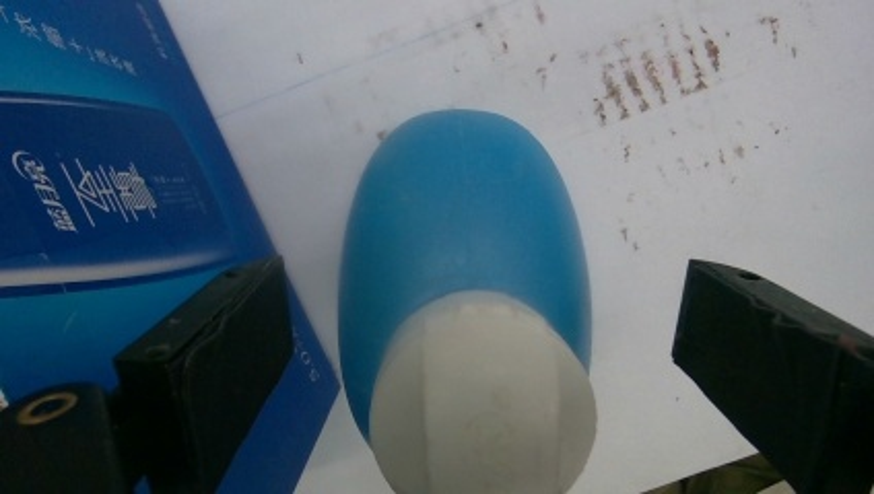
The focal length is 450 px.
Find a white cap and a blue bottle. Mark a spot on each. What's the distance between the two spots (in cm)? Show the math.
White cap: pixel (483, 402), depth: about 5.7 cm
Blue bottle: pixel (464, 340), depth: about 6.1 cm
Difference across the image: about 0.7 cm
Depth difference = 6.1 - 5.7 = 0.4 cm
Distance = sqrt(difference across the image^2 + depth difference^2) = sqrt(0.7^2 + 0.4^2) = 0.8 cm
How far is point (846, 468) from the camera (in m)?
0.06
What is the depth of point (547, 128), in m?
0.24
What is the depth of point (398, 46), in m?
0.23
